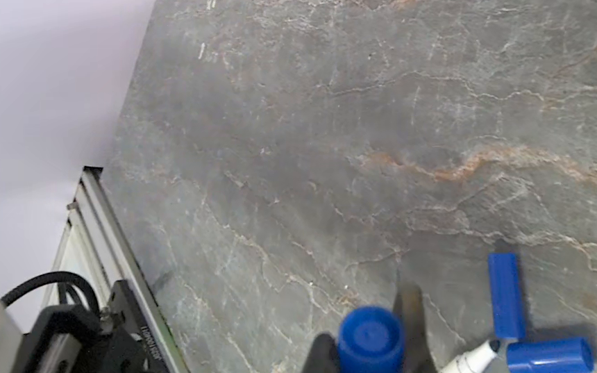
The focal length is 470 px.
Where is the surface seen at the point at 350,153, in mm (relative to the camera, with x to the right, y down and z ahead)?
(36, -22, 314)

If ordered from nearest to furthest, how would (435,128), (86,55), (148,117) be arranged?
(435,128)
(148,117)
(86,55)

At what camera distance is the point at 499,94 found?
230 millimetres

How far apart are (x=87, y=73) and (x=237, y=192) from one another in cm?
35.6

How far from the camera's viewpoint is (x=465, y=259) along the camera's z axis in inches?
9.63

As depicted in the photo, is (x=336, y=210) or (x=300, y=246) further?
(x=300, y=246)

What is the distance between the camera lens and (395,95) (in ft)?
0.934

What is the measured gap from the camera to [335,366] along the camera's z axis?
3.44 inches

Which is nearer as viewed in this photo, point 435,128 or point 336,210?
point 435,128

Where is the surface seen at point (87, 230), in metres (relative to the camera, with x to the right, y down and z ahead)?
(-0.272, 0.046, 0.686)

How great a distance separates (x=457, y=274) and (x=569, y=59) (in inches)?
4.63

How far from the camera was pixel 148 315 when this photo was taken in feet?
1.715

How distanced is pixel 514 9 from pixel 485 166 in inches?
3.14

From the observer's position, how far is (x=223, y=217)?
432 millimetres

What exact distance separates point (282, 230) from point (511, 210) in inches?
7.21

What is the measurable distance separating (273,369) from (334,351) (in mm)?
289

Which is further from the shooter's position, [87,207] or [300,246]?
[87,207]

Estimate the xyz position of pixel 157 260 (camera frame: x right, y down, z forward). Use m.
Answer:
(-0.138, 0.064, 0.522)

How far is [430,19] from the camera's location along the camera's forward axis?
26.6 centimetres

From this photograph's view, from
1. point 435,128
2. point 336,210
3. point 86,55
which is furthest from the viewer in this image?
point 86,55

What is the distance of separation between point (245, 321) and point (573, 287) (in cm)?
25.5

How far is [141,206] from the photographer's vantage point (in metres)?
0.565

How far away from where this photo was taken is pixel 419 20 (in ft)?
0.891
